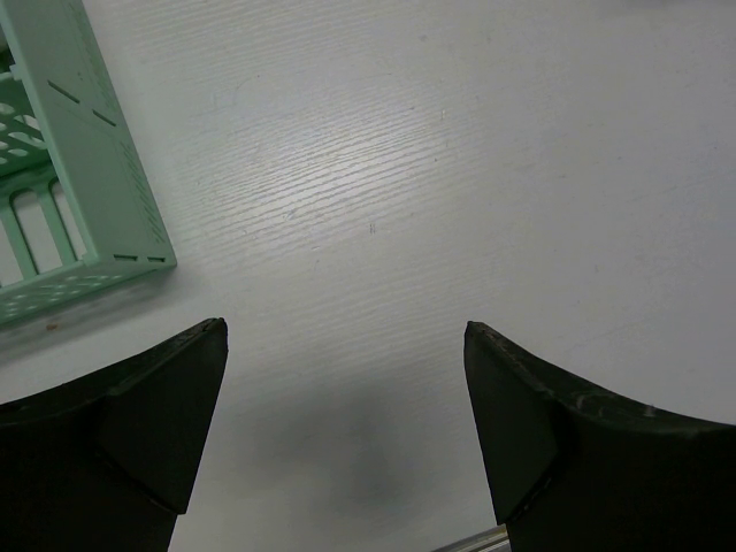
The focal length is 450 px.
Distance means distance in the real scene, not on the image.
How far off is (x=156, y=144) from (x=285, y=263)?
0.343 feet

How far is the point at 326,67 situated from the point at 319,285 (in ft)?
0.435

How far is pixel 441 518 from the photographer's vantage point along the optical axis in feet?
0.914

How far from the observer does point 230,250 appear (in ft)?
0.888

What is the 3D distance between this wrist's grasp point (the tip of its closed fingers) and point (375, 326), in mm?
127

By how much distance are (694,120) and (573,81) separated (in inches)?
3.25

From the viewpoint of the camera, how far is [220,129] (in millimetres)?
270

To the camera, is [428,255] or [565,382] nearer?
[565,382]

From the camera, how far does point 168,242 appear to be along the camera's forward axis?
0.873 feet

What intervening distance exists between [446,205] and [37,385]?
26.8 cm

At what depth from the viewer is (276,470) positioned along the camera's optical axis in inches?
10.75

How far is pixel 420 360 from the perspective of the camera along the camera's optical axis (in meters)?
0.277

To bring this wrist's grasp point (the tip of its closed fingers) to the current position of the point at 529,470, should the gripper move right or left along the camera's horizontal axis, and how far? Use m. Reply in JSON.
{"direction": "right", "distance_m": 0.040}

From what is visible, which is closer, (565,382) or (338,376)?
(565,382)

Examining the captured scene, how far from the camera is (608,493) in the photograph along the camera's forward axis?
6.2 cm

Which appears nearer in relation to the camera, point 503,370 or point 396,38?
point 503,370

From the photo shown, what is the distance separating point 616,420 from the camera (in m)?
0.068

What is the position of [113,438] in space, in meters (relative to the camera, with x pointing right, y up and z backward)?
(-0.046, -0.030, -0.083)

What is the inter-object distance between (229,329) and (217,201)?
0.077 m

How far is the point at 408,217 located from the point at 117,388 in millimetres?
211

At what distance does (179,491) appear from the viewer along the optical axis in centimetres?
11.3

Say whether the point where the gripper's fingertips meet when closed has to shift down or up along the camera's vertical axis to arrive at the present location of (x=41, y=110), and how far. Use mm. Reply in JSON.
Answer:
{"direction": "up", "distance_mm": 84}

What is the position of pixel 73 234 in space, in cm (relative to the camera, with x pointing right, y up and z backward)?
(-16.8, 2.7, -26.3)

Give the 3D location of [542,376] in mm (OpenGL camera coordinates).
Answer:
(38, -20, -94)

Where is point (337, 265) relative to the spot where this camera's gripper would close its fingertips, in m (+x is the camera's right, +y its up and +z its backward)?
(-0.008, 0.026, -0.124)
